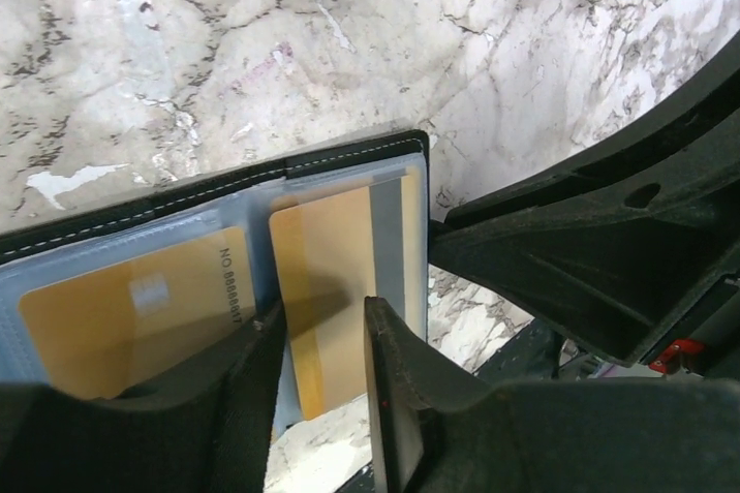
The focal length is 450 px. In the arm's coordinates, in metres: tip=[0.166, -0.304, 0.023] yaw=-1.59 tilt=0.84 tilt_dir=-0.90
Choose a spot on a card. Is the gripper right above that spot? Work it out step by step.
Card: pixel (121, 321)
Spot straight below the gripper: (321, 304)
Gap right in the picture: about -0.059 m
Gap up in the picture: about 0.016 m (measured parallel to the ground, though from here the point appears below the landing spot)
Picture right, in the arm's axes = (cos(yaw), sin(yaw)) = (cos(-1.59), sin(-1.59)) = (-0.019, -1.000)
Picture up, in the arm's axes = (-sin(yaw), cos(yaw)) = (1.000, -0.019)
Move = gap right * picture right + gap up * picture up = -0.059 * (-0.019, -1.000) + 0.016 * (1.000, -0.019) = (0.017, 0.059) m
Goal = tip + move = (0.166, -0.304) + (0.017, 0.059) = (0.183, -0.245) m
Distance to move = sqrt(0.017^2 + 0.059^2) = 0.061 m
Lined up (within 0.02 m)? 0.061 >= 0.02, so no
